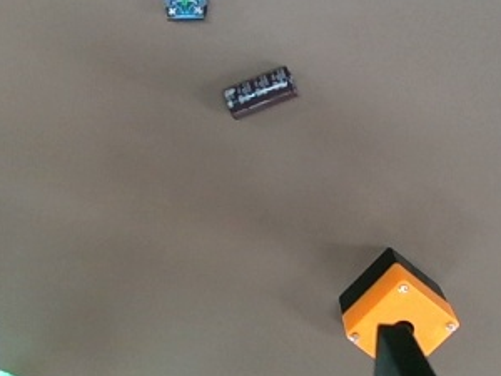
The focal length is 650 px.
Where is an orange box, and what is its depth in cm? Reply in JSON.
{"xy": [398, 306], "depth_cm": 57.8}
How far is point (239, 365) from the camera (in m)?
0.68
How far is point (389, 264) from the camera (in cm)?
61.3
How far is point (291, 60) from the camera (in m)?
0.59
